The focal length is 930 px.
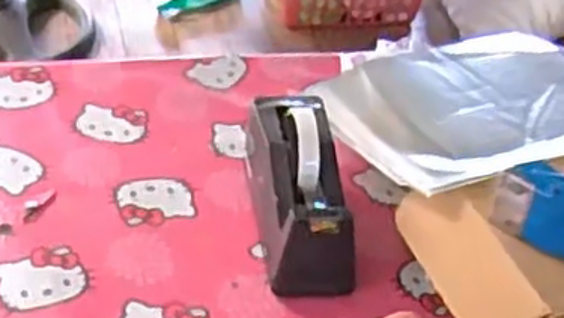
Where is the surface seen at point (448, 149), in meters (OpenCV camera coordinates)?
(0.176, -0.010, 0.981)

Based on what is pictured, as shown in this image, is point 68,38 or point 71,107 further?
point 68,38

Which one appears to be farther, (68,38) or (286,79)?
(68,38)

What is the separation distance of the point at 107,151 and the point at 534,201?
0.452 meters

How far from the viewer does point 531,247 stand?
82.6 cm

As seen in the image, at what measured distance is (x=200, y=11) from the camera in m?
2.002

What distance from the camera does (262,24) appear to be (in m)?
2.019

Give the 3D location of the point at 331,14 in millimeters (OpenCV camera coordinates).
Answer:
(105, -306, 1960)

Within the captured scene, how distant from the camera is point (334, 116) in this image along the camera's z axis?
3.284 ft

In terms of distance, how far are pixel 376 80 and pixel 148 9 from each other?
98.2 cm

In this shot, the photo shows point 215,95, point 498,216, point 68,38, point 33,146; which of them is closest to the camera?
point 498,216

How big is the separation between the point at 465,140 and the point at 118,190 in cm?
36.8

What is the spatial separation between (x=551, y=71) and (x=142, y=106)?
1.608ft

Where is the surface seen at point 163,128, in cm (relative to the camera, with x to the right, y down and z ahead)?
(-13.5, -3.4, 104.9)

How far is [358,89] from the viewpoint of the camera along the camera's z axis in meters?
1.017

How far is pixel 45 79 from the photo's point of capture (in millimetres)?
1085

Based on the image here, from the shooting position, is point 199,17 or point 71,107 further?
point 199,17

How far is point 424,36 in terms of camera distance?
2.068 m

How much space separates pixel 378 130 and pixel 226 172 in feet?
0.550

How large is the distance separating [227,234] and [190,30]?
107.6 centimetres

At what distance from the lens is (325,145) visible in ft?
2.879

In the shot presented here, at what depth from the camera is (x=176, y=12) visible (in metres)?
1.957

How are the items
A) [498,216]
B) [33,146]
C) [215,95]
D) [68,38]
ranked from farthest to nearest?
[68,38] > [215,95] > [33,146] > [498,216]
